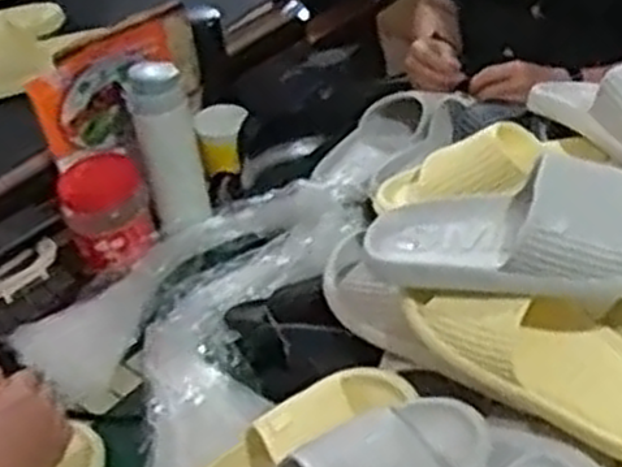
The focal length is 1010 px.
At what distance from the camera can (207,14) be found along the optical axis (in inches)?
49.07

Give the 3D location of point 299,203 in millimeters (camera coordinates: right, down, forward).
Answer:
(-11, -35, 1156)

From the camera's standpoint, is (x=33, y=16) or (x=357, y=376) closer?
(x=357, y=376)

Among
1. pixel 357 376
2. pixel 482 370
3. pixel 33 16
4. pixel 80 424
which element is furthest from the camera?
pixel 33 16

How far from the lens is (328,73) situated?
133.1cm

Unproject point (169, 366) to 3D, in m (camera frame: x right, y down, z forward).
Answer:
(-0.132, 0.125, 1.025)

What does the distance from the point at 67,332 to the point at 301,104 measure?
0.41 metres

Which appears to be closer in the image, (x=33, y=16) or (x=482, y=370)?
(x=482, y=370)

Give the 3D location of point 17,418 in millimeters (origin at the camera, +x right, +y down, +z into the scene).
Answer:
(-248, 155, 940)

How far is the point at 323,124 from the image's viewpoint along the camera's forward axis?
1287 millimetres

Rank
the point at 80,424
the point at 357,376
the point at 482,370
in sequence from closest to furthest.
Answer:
the point at 482,370 → the point at 357,376 → the point at 80,424

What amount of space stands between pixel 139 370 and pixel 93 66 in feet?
1.12

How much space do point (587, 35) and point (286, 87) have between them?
0.48 m

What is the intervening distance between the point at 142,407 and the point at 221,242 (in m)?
0.23

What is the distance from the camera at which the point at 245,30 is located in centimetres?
139.7

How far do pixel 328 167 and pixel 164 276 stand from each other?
24.4cm

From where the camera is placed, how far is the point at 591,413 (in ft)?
2.43

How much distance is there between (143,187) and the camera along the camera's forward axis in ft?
3.71

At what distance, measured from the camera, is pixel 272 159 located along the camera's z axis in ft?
4.16

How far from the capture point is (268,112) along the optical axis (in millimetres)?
1261

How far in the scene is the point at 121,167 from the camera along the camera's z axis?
3.736 ft

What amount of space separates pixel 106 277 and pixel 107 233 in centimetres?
4.9

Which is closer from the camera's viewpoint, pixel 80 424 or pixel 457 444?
pixel 457 444
